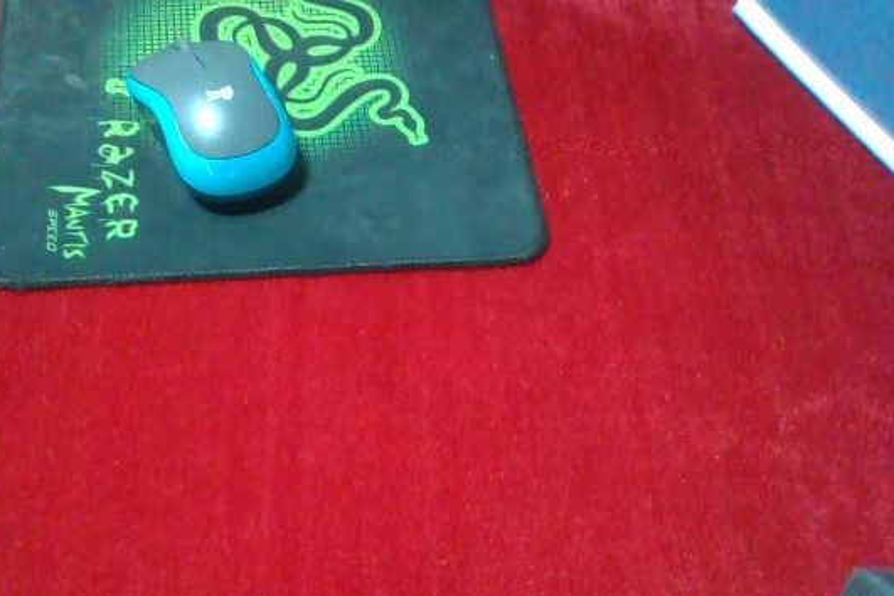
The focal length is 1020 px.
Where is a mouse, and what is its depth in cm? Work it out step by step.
Position in the image: (214, 105)
Edge pixels: (167, 147), (272, 85)
Apparent size = √((272 - 167)² + (147 - 85)²) = 122 px
True size ≈ 5.3 cm
Depth = focal length × true size / apparent size = 1020 × 5.3 / 122 = 44.3 cm
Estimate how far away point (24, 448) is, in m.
0.384
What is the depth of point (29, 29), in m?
0.500
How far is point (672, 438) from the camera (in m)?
0.400
